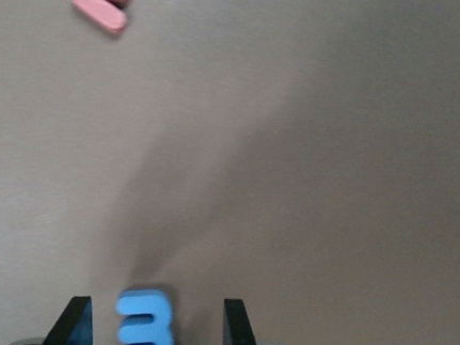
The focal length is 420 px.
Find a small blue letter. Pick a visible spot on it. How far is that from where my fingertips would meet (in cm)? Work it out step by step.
Where the fingertips would meet: pixel (156, 332), depth ≈ 16.4 cm
Small blue letter: pixel (145, 328), depth ≈ 18.7 cm
Forward = object depth − fingertip depth = 18.7 − 16.4 = 2.3 cm
Right of the fingertips ≈ -0.6 cm
Down from the fingertips ≈ 0.7 cm
Distance = √(forward² + right² + down²) = √(2.3² + (-0.6)² + 0.7²) = 2.5 cm
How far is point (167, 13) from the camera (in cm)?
18.0
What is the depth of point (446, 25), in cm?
18.9
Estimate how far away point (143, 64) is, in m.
0.182
